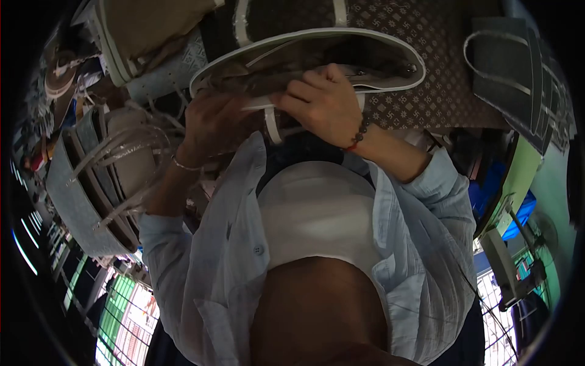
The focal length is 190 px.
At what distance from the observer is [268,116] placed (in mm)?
261

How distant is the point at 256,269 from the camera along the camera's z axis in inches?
6.54

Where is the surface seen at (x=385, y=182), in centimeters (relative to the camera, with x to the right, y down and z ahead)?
(10.0, 0.0, 19.5)

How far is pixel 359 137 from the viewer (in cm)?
22.6

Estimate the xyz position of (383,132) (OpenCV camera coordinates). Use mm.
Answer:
(117, -68, 231)

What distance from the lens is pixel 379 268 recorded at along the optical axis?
14.2 cm

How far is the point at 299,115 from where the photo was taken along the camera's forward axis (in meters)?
0.214

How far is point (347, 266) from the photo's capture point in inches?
6.28

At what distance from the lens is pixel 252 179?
0.935 ft

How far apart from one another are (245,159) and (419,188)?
1.076 feet

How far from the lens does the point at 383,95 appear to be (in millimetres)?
449

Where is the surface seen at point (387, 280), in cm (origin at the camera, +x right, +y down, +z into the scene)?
(8.1, 8.8, 13.7)

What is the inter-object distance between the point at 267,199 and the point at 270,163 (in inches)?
4.74

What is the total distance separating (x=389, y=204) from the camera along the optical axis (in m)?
0.181

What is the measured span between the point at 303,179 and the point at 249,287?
7.78 inches
